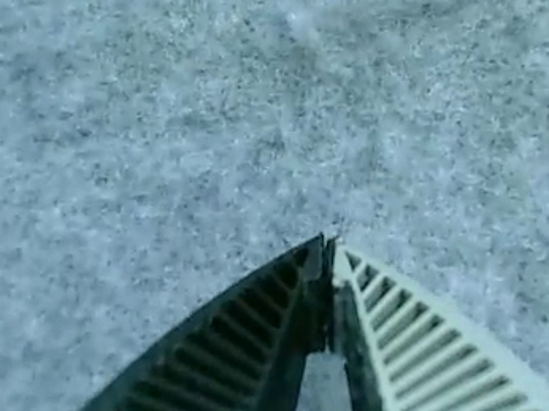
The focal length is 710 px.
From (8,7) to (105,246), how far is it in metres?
0.055

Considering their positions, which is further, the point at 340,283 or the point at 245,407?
the point at 340,283

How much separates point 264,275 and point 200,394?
2.7 cm

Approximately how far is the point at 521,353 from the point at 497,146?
39mm

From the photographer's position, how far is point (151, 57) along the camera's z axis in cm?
14.4

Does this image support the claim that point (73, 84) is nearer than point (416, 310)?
No

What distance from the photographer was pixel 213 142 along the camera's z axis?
0.132m

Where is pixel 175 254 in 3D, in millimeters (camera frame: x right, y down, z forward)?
(-18, 9, 132)

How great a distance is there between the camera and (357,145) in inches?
5.39

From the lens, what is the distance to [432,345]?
10.4 cm

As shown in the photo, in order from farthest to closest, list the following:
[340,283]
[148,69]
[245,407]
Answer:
[148,69]
[340,283]
[245,407]

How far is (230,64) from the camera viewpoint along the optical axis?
0.137m

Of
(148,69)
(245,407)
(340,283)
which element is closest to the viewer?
(245,407)

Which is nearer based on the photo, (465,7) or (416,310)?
(416,310)

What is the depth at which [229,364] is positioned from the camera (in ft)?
0.349

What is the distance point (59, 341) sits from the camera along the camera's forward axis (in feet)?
0.441

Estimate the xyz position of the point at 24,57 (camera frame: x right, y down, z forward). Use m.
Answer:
(-0.049, -0.030, 0.149)

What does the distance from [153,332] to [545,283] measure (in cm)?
7.2

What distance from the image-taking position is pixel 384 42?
0.451ft

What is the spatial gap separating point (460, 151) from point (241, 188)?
42 mm

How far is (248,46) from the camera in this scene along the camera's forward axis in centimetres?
13.8

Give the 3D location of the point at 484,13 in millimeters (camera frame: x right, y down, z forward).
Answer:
(41, -38, 135)

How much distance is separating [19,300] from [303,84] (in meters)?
0.064
